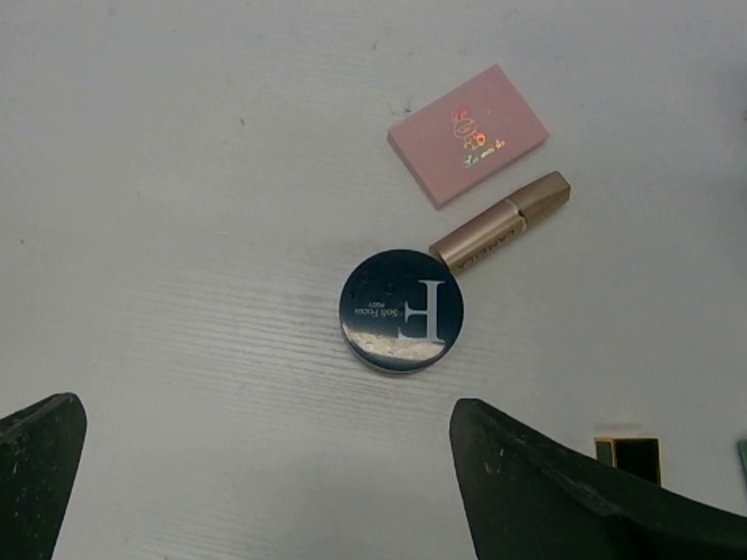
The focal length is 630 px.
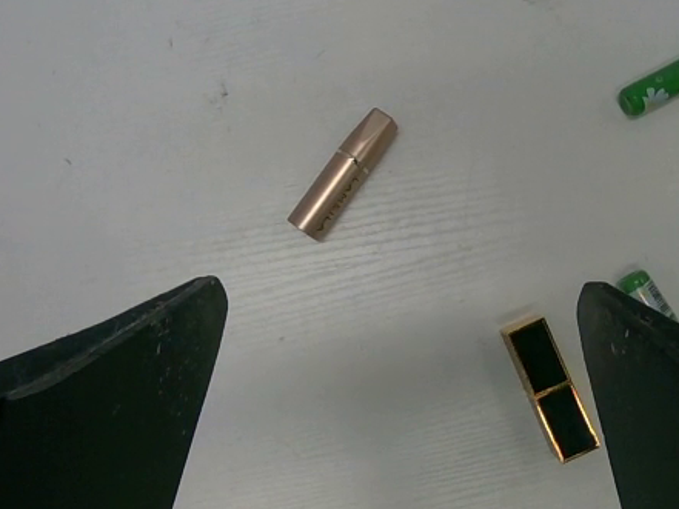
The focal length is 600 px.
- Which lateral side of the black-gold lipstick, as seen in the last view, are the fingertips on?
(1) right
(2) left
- 2
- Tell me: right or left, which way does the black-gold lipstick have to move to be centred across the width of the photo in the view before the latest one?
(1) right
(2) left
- 2
